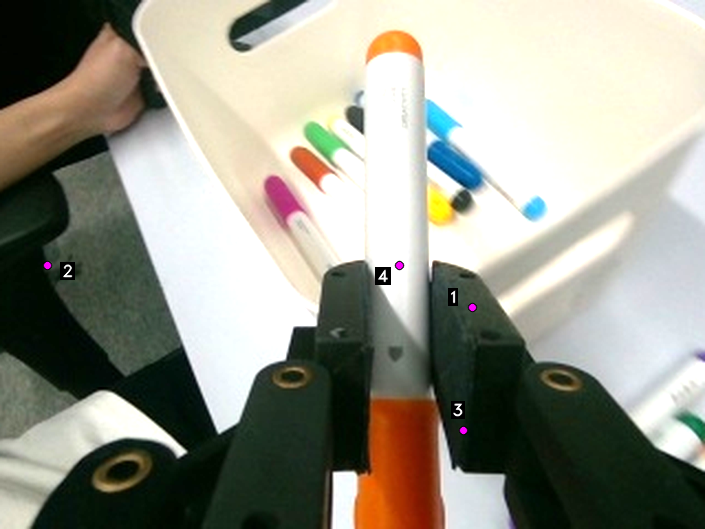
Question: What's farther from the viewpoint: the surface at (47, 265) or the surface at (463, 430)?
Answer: surface at (47, 265)

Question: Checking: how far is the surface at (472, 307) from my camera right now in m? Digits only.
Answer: 0.085

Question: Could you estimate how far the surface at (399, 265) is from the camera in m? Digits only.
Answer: 0.105

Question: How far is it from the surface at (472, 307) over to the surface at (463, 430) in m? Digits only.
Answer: 0.021

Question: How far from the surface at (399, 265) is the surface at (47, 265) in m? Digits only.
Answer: 1.538

